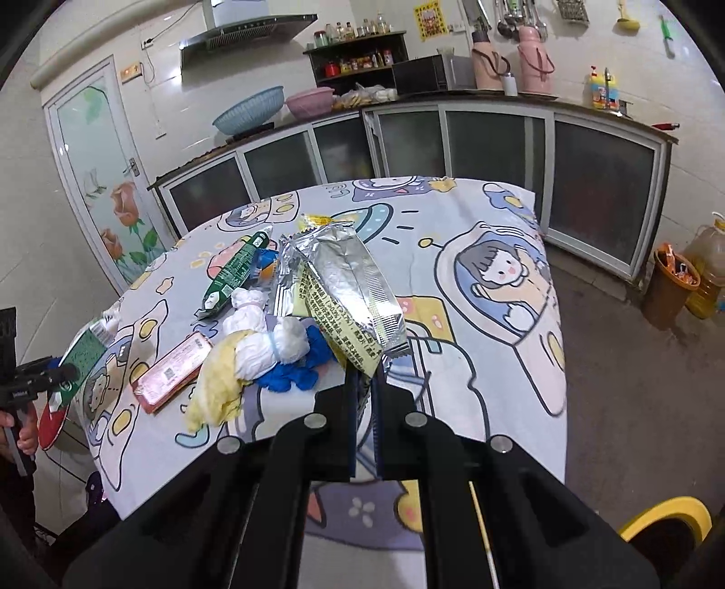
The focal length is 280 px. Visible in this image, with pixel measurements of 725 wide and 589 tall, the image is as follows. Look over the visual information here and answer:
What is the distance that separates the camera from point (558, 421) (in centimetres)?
17.8

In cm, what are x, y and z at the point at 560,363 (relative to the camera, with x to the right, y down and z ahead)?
(20.4, 7.1, 22.8)

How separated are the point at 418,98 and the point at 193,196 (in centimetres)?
136.6

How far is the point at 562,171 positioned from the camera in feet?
2.69

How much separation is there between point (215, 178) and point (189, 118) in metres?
0.76

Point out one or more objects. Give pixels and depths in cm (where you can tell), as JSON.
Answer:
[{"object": "orange bin", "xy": [671, 290]}, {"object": "blue glove", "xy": [295, 374], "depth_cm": 25.3}, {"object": "oil jug", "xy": [712, 267]}, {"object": "yellow-rimmed black bin", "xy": [666, 521]}, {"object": "cabinets", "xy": [499, 149], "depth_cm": 102.0}, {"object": "pink packet", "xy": [172, 371], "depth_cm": 24.7}]

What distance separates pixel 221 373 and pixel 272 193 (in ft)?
5.17

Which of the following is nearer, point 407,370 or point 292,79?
point 407,370

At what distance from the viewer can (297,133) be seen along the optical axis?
4.828 feet

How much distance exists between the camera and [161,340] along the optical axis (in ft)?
1.14

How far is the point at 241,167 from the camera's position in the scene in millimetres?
1375

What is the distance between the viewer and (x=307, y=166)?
1.62 m

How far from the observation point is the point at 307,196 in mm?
672

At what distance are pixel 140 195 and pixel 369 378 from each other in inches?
91.70

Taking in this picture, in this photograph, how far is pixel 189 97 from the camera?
1348mm

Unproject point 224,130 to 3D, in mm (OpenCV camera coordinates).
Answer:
(-896, -1069, 1418)

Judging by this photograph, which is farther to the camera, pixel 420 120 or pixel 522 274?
pixel 420 120

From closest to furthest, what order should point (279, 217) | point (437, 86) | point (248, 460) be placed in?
1. point (248, 460)
2. point (279, 217)
3. point (437, 86)
